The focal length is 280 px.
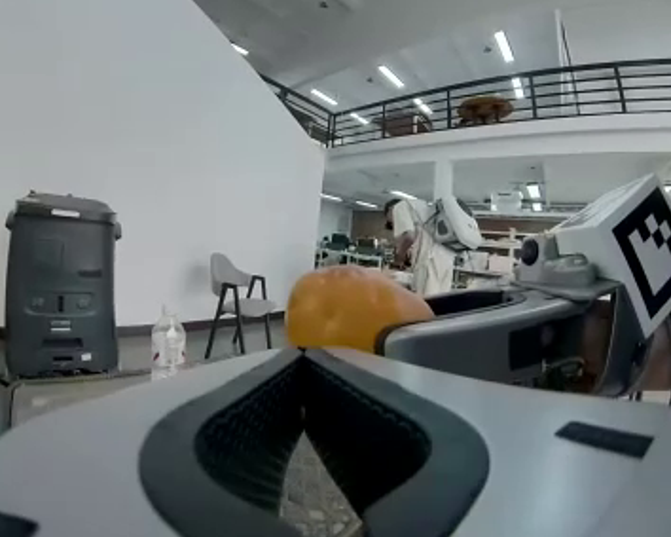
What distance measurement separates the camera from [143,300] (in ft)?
6.666

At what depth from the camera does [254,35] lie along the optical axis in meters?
5.220

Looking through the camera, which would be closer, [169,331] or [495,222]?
[169,331]

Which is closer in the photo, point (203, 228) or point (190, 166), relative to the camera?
point (190, 166)

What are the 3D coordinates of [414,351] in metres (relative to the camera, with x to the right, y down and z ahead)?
(0.035, 0.037, 0.128)

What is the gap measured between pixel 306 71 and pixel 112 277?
7.142 m

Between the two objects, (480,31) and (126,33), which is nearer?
(126,33)

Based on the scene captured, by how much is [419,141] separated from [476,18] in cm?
297.2

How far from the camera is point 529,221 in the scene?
5174 mm

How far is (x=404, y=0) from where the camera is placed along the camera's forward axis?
4.159 m

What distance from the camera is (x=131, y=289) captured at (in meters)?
1.940

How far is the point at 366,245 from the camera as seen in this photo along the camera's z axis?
8.279 m

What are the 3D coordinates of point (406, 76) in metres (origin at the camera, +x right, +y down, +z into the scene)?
(1.997, -4.873, 6.362)

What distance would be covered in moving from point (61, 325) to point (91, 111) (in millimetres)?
1490

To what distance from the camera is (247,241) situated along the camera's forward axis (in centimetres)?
277.8

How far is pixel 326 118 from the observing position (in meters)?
5.473

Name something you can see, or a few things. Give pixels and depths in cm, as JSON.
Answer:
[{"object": "food", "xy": [353, 308], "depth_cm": 14.6}]

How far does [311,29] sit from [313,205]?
5.032 meters
